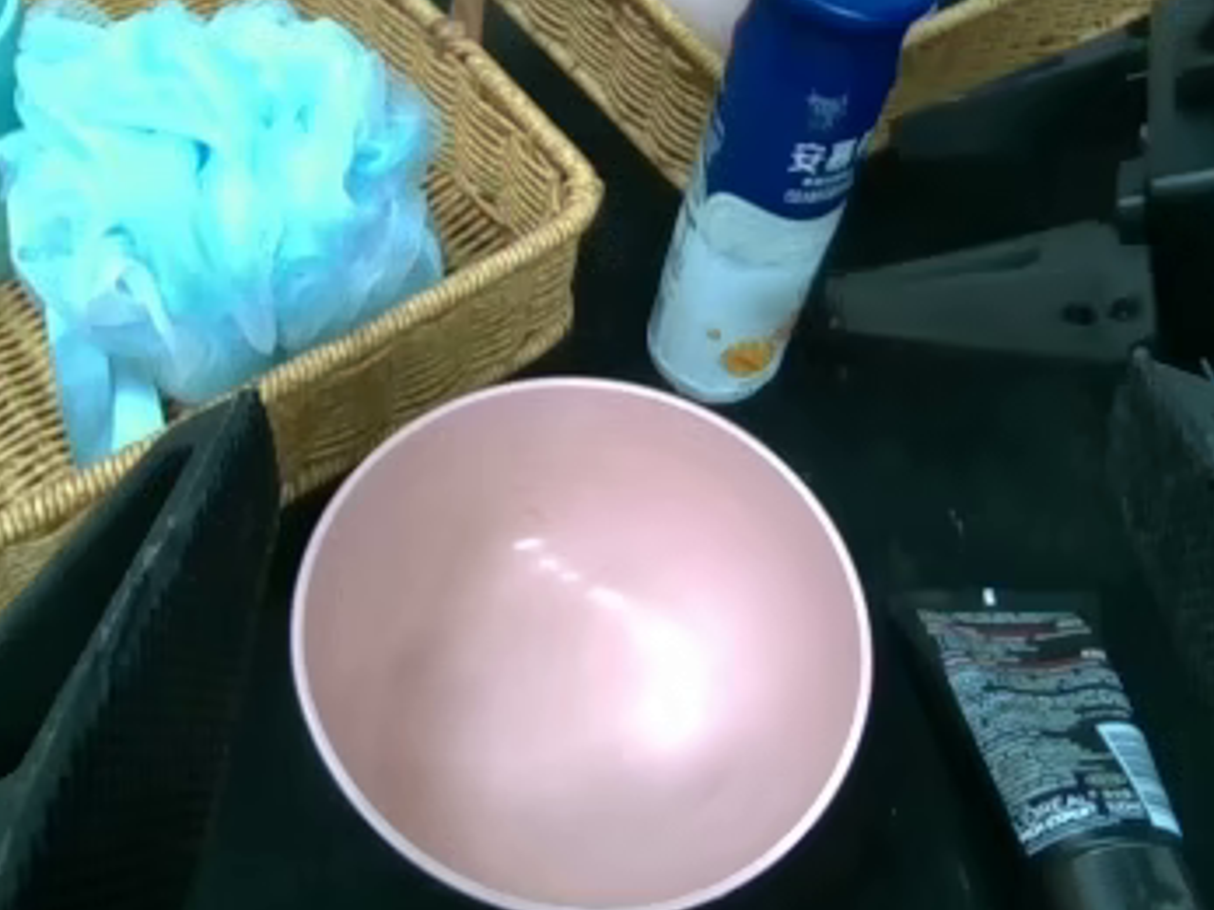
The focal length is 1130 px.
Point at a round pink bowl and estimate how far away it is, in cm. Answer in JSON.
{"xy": [579, 628], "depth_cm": 35.2}
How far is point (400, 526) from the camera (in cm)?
32.1
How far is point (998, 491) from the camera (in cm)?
41.4
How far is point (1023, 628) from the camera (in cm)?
37.2
